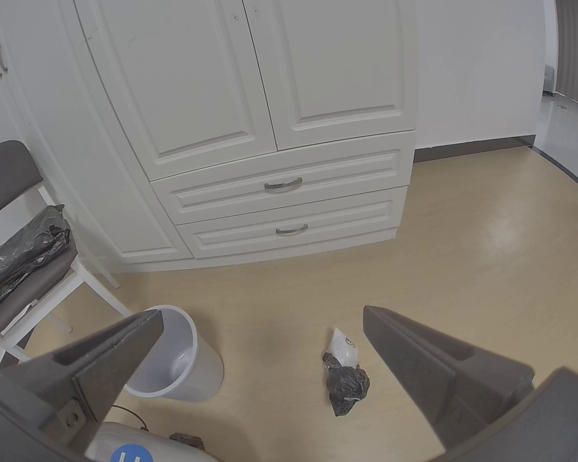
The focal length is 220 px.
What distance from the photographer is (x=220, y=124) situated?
478 millimetres

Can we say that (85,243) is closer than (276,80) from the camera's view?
No

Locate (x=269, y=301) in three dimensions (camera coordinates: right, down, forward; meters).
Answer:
(-0.062, 0.247, 0.739)

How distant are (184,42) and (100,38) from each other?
9.04 inches

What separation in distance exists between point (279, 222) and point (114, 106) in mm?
605

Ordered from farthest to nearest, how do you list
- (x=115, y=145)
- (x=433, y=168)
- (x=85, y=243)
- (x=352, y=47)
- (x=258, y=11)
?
(x=433, y=168), (x=85, y=243), (x=115, y=145), (x=352, y=47), (x=258, y=11)

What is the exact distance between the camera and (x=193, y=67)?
372 millimetres

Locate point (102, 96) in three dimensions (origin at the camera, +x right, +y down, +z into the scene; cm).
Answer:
(-47.8, -34.0, 36.4)

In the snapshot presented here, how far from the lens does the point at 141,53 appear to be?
1.056ft

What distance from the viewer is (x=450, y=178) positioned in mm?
1088

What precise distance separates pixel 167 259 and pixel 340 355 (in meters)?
0.731

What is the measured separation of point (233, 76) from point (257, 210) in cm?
39.6

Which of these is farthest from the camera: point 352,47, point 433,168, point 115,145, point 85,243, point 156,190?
point 433,168

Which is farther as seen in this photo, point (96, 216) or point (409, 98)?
point (96, 216)

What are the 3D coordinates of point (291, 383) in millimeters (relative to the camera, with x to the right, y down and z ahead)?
(19, 423, 543)

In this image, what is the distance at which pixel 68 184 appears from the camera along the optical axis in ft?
1.696

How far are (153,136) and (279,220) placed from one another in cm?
46.3

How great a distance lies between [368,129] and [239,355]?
74.5 centimetres

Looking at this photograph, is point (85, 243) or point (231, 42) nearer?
point (231, 42)

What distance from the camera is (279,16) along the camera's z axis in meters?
0.324

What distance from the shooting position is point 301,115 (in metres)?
0.488

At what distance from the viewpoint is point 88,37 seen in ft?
0.821

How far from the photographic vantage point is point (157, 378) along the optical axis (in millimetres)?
490
